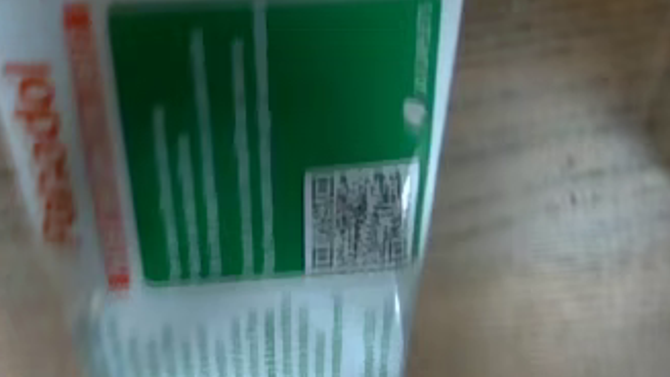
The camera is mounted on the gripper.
Give me the range from the camera to the point at (615,363).
Options: 32.4 inches | 17.9 inches | 9.9 inches | 5.4 inches
5.4 inches
Camera distance of the point at (373,169)?
Options: 2.8 inches | 1.6 inches
2.8 inches
Work out which of the point at (97,339) and the point at (537,294) is closer to the camera.
Options: the point at (537,294) | the point at (97,339)
the point at (97,339)
Looking at this photo, is the point at (85,318) farther from the camera than the point at (662,193)?
Options: No | Yes
No
From this vantage point, how far off is the point at (3,15)?
Options: 0.8 inches | 1.4 inches | 2.3 inches | 3.7 inches
2.3 inches
Can you estimate how far the point at (97,339) is from the point at (373,169)?
Options: 0.4 inches | 1.5 inches | 0.7 inches | 0.2 inches
1.5 inches
For the log: distance between the point at (3,15) and the point at (662,193)?
Options: 4.2 inches | 6.3 inches
4.2 inches
